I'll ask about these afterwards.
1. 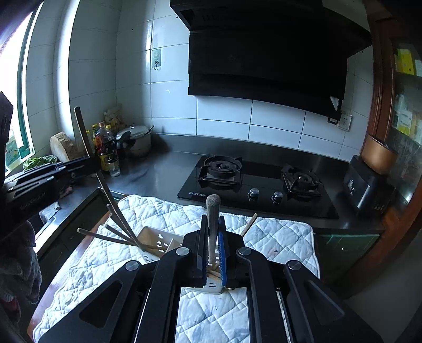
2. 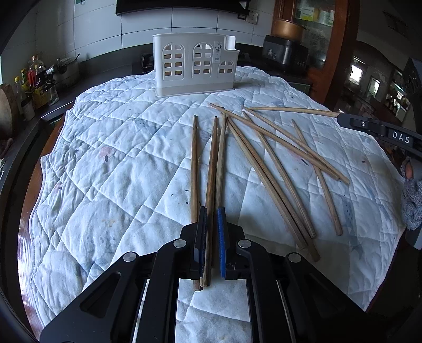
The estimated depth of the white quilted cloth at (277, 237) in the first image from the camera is 473mm.
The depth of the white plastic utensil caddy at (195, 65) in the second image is 290mm.
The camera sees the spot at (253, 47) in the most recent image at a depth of 1024mm.
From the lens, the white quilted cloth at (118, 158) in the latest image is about 186mm away.
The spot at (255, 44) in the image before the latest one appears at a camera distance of 580mm.
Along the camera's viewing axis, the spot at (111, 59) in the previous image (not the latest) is 770mm out.
